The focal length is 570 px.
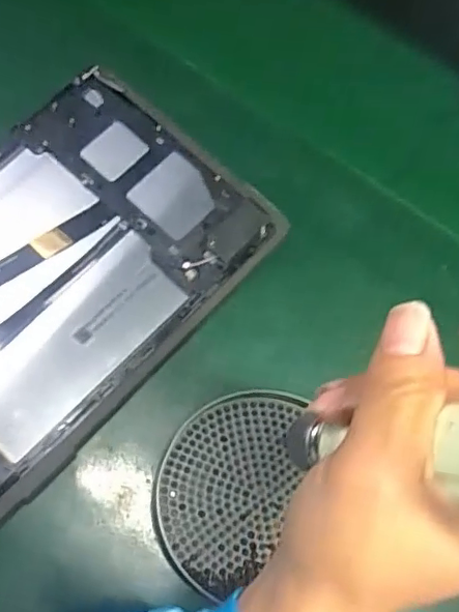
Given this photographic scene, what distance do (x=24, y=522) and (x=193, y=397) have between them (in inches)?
4.63

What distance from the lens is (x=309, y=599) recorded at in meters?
0.185

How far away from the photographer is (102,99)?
359 millimetres

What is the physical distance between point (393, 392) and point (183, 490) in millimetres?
154

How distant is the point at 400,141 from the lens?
1.522ft

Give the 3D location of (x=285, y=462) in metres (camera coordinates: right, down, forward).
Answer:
(0.029, 0.087, 0.314)

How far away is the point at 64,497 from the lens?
0.964 feet

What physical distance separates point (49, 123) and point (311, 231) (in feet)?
0.568

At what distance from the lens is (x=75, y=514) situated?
0.292 meters

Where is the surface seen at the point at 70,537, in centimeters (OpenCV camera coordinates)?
(-8.6, 12.7, 28.7)

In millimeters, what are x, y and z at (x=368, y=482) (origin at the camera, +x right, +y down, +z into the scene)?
(39, 53, 173)

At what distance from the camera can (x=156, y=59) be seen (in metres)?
0.428

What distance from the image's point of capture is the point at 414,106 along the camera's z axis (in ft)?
1.514

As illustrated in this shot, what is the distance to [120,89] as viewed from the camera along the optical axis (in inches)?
14.18

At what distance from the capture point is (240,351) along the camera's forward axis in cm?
34.6

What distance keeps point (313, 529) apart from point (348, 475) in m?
0.024

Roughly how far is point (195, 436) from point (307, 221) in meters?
0.162
